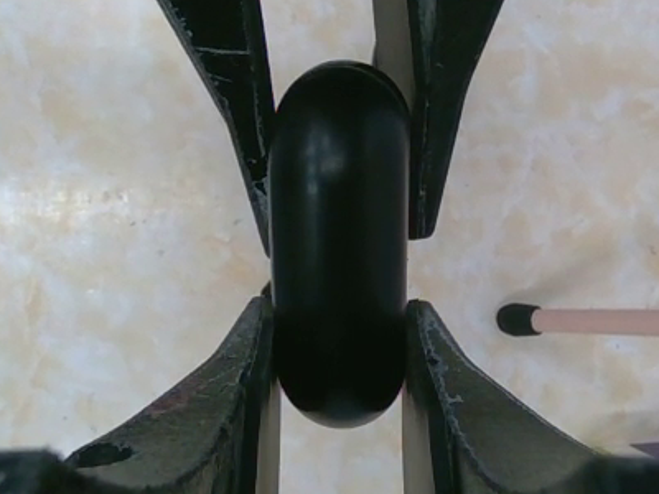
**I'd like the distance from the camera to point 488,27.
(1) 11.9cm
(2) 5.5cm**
1

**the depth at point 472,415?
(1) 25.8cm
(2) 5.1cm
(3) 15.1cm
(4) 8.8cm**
4

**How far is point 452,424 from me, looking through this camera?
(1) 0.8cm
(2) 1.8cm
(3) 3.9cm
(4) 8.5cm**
4

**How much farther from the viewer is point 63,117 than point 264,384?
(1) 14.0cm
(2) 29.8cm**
2

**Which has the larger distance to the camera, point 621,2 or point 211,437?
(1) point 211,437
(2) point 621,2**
2

